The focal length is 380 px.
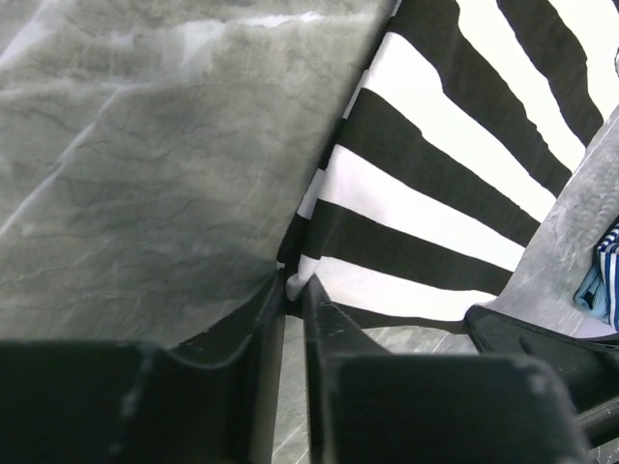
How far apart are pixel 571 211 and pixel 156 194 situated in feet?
1.173

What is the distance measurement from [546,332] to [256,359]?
0.742ft

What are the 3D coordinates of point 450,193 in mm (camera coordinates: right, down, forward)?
(70, -20, 187)

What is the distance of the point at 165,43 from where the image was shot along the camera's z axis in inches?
3.72

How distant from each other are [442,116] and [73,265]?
0.147 m

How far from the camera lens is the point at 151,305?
12.3 cm

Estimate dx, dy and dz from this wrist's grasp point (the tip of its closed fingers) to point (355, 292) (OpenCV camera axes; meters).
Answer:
(0.028, 0.009, 0.024)

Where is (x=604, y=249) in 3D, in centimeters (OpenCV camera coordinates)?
(34.2, 1.8, 43.1)

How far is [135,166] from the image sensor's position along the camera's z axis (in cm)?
10.2

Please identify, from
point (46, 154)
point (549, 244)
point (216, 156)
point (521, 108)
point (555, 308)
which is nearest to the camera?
point (46, 154)

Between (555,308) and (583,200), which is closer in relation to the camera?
(583,200)

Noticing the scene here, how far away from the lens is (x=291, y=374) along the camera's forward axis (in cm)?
18.5

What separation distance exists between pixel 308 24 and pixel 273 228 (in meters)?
0.068

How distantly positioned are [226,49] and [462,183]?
13.4 centimetres

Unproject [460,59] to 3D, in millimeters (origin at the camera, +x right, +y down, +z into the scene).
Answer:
(62, -71, 153)

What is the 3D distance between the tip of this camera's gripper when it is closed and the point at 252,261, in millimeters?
19

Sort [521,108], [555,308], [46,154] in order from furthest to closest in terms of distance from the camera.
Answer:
[555,308], [521,108], [46,154]

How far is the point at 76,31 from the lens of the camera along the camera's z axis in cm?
8.3

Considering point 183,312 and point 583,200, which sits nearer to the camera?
point 183,312

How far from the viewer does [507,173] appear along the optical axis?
210 millimetres

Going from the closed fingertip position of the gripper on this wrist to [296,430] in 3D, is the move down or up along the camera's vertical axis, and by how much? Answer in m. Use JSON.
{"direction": "down", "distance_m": 0.092}

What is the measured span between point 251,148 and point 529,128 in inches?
6.51

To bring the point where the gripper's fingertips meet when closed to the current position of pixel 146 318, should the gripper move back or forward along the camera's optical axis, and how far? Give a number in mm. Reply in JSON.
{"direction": "back", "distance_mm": 25}

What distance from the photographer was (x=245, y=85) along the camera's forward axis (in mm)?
111

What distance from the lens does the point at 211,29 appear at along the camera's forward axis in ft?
0.326

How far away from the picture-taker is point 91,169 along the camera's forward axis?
0.096 m
